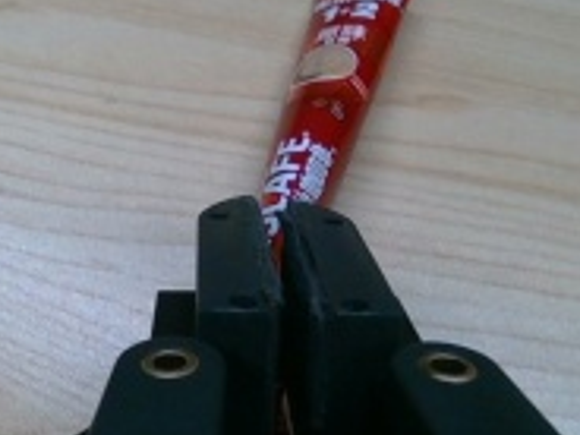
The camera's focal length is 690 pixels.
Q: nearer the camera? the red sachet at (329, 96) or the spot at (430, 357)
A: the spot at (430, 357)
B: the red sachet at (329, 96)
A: A
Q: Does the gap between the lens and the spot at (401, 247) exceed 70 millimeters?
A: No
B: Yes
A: B
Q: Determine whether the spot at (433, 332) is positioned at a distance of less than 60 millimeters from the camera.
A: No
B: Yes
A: A
